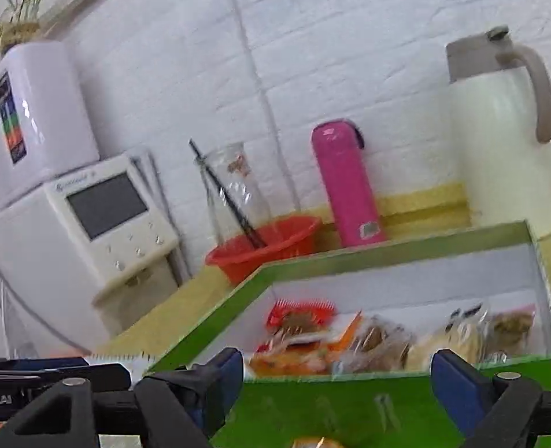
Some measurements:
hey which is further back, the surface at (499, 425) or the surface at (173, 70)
The surface at (173, 70)

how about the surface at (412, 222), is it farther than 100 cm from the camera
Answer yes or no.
No

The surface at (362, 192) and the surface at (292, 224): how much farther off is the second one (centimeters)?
9.5 cm

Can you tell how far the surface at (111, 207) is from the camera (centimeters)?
75.9 cm

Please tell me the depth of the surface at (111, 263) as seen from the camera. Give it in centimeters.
70.8 cm

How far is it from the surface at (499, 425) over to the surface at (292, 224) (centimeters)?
61.8 cm

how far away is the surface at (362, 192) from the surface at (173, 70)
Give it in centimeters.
43.7 cm

